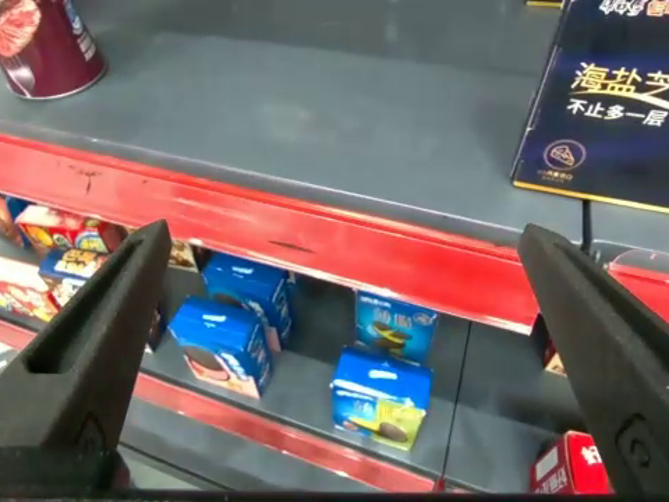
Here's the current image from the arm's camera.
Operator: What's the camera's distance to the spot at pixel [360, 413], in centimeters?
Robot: approximately 50.5 cm
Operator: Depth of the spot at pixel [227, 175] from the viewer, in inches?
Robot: approximately 9.6 in
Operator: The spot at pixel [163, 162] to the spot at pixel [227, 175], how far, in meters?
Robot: approximately 0.041 m
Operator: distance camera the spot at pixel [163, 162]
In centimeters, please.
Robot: approximately 25.3 cm
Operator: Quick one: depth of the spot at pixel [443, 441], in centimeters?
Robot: approximately 55.6 cm
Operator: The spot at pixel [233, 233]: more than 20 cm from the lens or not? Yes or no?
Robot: yes
